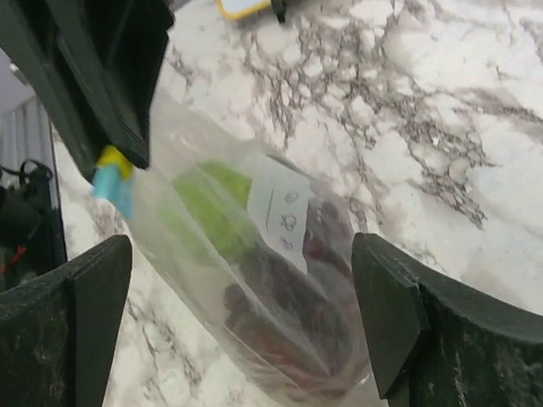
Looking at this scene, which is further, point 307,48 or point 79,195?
point 79,195

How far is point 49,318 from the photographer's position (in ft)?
0.29

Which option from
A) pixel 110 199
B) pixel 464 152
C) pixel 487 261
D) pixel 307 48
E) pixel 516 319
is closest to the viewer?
pixel 516 319

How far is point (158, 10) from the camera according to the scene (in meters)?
0.18

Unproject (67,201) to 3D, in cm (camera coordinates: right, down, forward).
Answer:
(-26.5, -0.2, 56.9)

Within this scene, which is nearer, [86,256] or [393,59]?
[86,256]

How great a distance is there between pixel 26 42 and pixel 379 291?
0.13m

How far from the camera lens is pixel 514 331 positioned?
0.07 m

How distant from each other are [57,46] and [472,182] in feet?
1.06

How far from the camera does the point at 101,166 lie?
0.458ft

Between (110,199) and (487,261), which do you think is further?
(487,261)

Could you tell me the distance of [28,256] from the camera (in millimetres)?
535

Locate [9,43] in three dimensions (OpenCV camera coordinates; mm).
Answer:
(-85, -52, 139)

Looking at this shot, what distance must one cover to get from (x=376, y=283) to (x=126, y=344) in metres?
0.37

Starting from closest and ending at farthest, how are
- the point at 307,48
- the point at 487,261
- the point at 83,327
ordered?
the point at 83,327
the point at 487,261
the point at 307,48

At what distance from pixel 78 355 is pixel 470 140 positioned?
1.189 feet

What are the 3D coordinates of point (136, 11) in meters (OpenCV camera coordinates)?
(-0.054, -0.077, 0.174)

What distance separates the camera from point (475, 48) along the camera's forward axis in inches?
16.71

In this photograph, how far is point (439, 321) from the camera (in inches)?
3.24

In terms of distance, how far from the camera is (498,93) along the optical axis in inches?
15.45

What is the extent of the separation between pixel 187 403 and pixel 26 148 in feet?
1.62

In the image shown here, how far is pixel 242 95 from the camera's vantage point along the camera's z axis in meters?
0.53

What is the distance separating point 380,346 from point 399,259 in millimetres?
24
